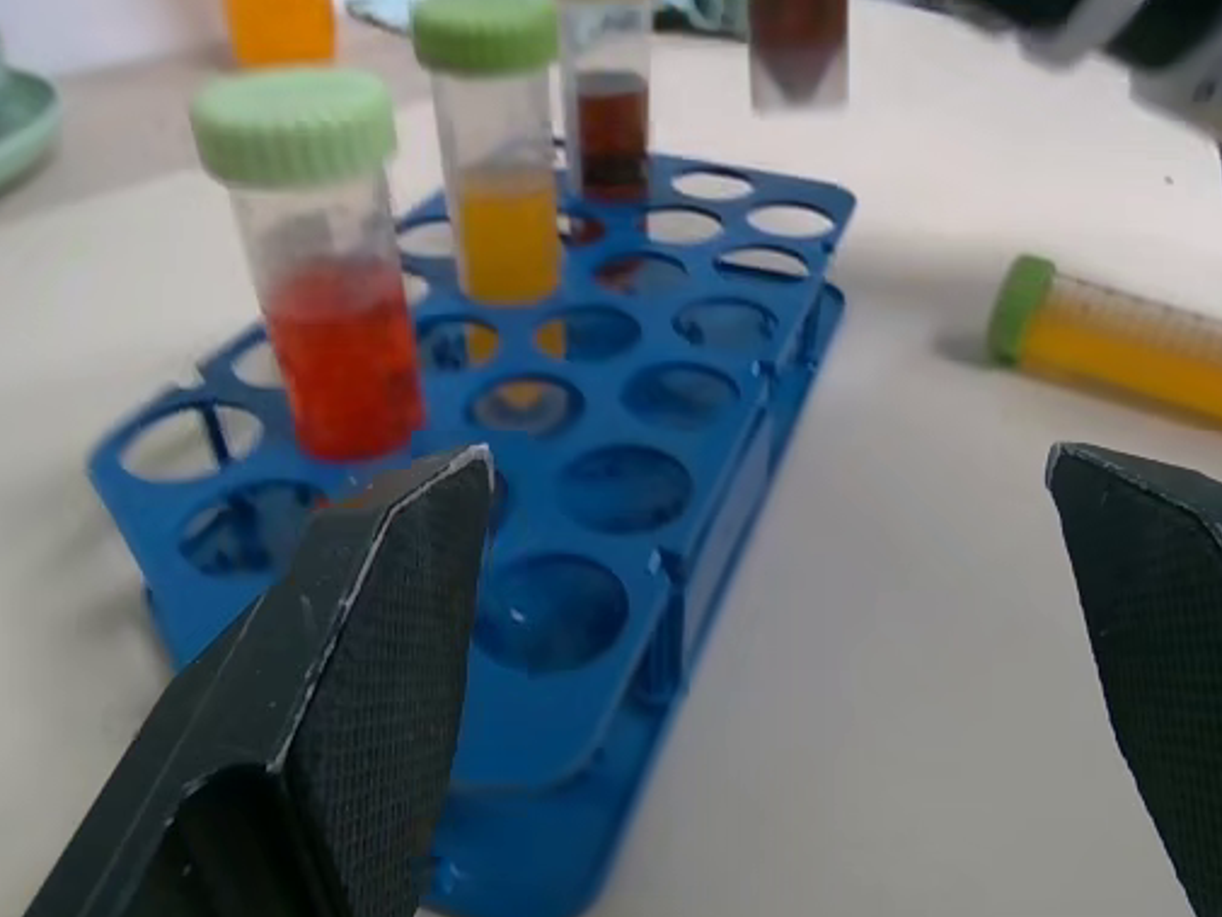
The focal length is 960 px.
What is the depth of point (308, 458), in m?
0.20
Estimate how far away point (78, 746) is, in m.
0.19
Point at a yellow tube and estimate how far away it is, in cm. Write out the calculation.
Pixel: (1065, 330)
Endpoints: (1178, 410), (1209, 318)
Size in pixels = √((1209 − 1178)² + (410 − 318)²) = 97 px
True size ≈ 3.0 cm
Depth = focal length × true size / size in pixels = 960 × 3.0 / 97 = 29.7 cm
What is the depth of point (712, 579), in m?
0.21
